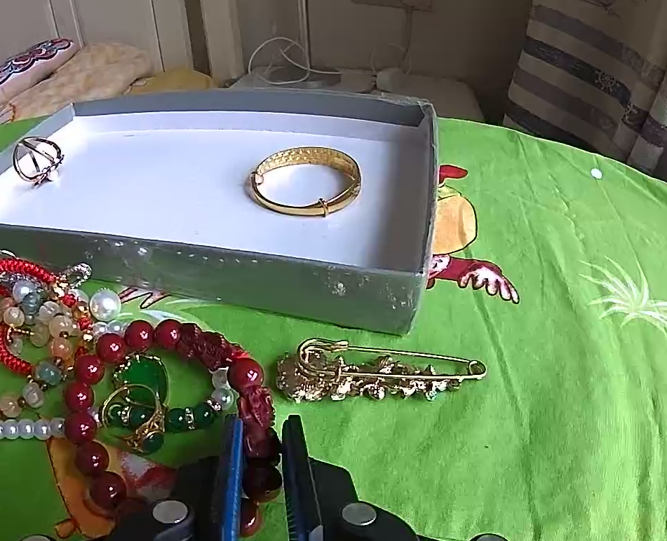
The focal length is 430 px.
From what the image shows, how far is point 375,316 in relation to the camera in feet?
0.511

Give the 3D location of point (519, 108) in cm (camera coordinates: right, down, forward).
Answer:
(31.4, -27.0, 63.5)

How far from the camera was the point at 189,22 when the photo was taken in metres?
0.874

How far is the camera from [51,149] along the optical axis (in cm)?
27.9

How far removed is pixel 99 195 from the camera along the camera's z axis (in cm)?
23.5

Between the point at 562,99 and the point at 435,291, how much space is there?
579 millimetres

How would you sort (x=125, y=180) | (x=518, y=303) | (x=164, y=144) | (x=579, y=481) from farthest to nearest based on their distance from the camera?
1. (x=164, y=144)
2. (x=125, y=180)
3. (x=518, y=303)
4. (x=579, y=481)

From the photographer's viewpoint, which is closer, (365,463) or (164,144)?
(365,463)

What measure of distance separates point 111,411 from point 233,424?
0.053 meters

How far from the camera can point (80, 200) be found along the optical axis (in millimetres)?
232

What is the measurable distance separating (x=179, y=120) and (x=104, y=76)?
27.61 inches

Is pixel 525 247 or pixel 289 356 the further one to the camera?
pixel 525 247

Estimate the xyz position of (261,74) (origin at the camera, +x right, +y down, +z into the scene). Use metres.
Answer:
(-0.141, -0.434, 0.872)

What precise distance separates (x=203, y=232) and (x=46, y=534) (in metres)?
0.152

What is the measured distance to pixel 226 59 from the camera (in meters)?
0.911

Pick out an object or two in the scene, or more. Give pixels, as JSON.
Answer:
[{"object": "dark red bead bracelet", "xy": [80, 397]}]

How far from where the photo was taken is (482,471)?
12.2 centimetres

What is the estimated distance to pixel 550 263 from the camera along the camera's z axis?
200 millimetres
